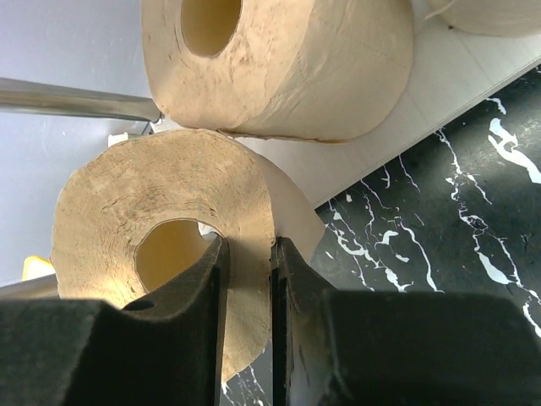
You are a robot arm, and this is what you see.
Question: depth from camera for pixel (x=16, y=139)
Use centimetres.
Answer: Pixel (x=16, y=139) sits about 42.6cm away.

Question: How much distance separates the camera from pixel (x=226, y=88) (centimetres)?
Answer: The camera is 14.2cm from pixel (x=226, y=88).

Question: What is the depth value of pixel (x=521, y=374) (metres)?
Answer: Maybe 0.029m.

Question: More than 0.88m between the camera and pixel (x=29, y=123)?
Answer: no

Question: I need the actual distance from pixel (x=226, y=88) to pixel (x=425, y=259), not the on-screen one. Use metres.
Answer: Approximately 0.209m.

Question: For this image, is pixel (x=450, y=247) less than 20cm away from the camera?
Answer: no

